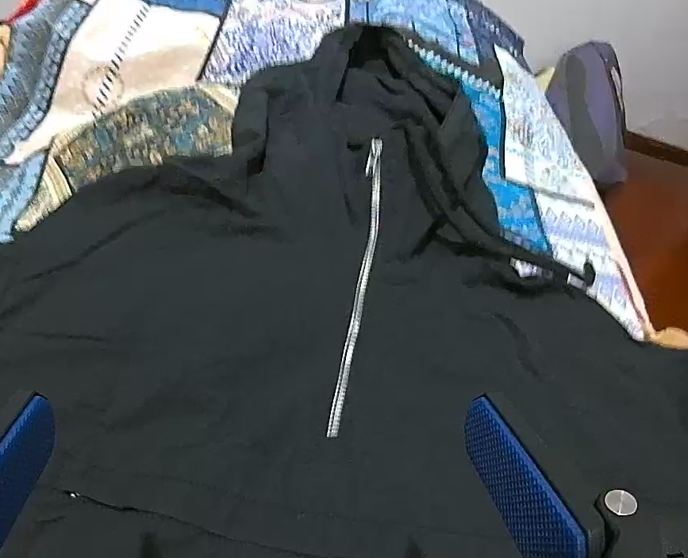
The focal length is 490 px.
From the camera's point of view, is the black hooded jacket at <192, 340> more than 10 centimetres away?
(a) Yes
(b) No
a

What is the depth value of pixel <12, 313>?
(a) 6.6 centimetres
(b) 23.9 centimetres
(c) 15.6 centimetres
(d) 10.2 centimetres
b

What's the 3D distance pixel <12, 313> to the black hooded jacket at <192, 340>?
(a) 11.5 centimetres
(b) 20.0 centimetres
a

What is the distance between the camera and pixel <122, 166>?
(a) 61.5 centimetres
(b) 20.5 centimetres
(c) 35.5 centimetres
c

